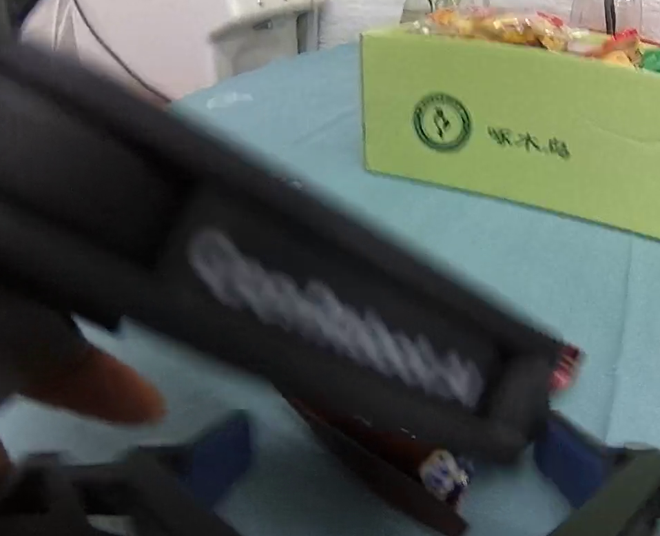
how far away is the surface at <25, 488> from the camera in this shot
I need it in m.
0.071 metres

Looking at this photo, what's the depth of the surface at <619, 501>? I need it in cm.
6.4 centimetres

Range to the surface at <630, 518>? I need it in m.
0.059 metres

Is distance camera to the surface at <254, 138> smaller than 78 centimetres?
yes

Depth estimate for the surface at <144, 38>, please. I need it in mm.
769 millimetres

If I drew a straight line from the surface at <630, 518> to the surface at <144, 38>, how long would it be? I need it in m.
0.904 metres

